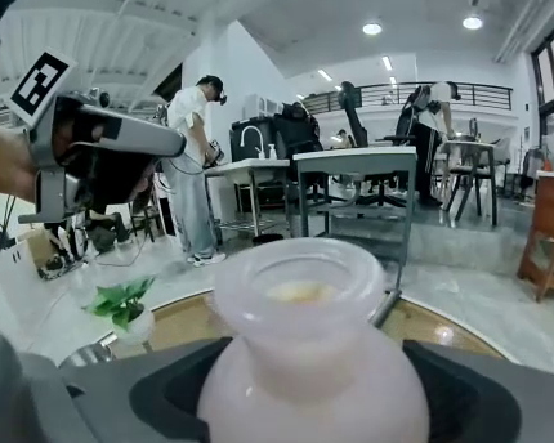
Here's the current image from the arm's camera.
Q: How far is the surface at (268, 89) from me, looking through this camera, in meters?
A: 3.831 m
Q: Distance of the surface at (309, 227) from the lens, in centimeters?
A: 174.0 cm
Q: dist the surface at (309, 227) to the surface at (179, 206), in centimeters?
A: 111.3 cm
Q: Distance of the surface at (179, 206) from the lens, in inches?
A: 61.5 in
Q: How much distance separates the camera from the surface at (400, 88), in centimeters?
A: 507.3 cm
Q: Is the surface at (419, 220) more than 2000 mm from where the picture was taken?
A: no
